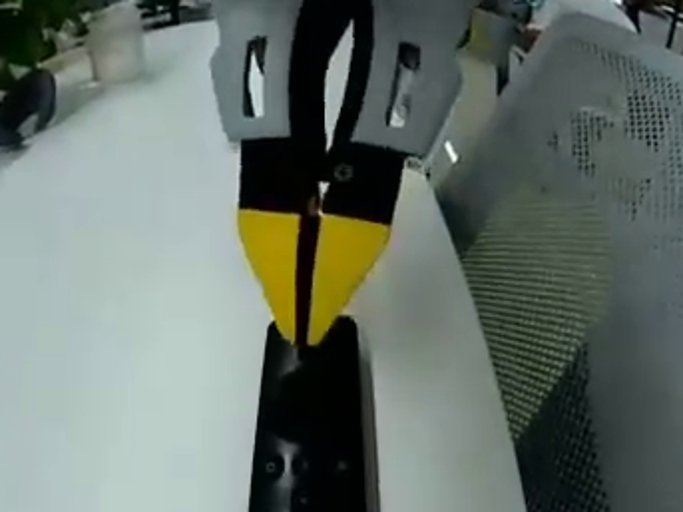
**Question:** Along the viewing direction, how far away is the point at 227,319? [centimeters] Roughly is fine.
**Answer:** 19 centimeters

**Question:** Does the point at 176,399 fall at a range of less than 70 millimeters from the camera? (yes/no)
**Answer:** No

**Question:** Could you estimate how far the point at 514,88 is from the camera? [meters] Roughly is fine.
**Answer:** 0.23 meters

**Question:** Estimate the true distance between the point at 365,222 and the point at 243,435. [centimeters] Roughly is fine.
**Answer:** 9 centimeters

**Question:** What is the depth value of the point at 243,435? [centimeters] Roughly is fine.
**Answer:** 14 centimeters

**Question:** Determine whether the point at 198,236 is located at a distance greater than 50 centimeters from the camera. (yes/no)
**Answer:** No

